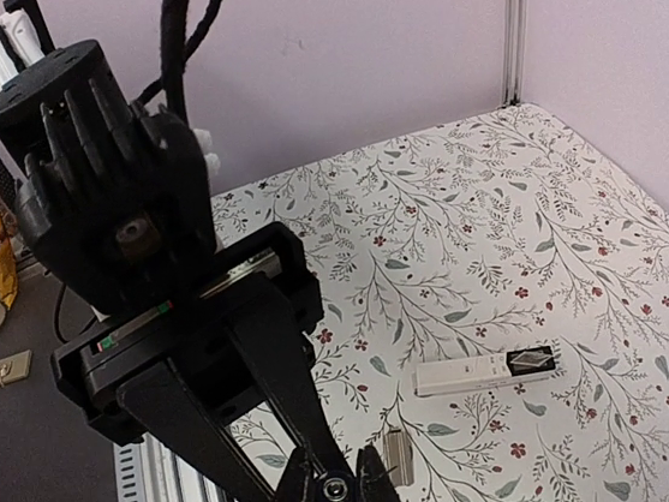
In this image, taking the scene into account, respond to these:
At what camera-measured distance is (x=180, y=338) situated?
0.12m

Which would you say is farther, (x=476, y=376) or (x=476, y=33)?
(x=476, y=33)

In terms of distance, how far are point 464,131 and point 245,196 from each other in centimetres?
41.8

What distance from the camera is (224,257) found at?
141 mm

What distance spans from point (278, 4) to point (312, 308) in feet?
1.90

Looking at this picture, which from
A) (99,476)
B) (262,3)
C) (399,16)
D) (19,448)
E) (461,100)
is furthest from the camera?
(461,100)

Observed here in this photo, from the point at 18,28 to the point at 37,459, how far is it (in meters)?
0.52

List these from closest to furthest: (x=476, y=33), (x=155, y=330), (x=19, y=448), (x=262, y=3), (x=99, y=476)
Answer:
1. (x=155, y=330)
2. (x=99, y=476)
3. (x=19, y=448)
4. (x=262, y=3)
5. (x=476, y=33)

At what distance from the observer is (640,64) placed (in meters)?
0.46

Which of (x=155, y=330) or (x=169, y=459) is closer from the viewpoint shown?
(x=155, y=330)

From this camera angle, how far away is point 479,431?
37.2 cm

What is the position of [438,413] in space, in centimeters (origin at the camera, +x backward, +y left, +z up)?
(-39.4, -10.9, -16.9)

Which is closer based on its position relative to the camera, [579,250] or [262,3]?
[579,250]

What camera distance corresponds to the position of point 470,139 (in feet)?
2.30

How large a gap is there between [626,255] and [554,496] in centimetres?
34.5

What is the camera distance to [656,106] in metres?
0.47

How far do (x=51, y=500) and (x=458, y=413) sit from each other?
508mm

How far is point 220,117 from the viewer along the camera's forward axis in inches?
26.22

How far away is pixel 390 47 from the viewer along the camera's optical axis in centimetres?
67.4

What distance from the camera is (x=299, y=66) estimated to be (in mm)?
650

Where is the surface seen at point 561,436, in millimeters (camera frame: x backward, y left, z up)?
(-346, -233, -190)

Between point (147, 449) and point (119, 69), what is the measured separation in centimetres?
55.3

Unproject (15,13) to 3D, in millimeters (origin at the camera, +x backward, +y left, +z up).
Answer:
(-242, 282, 210)
